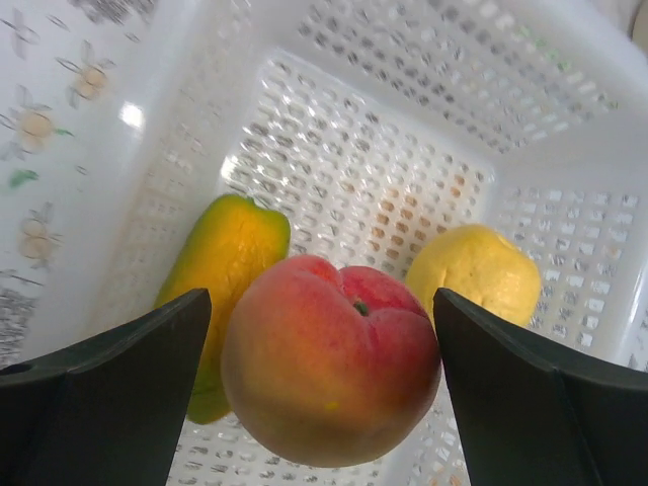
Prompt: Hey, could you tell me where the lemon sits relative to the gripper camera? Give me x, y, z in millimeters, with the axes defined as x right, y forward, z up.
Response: (81, 213, -22)

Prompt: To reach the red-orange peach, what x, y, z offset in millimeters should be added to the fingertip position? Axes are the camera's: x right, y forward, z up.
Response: (4, -32, -17)

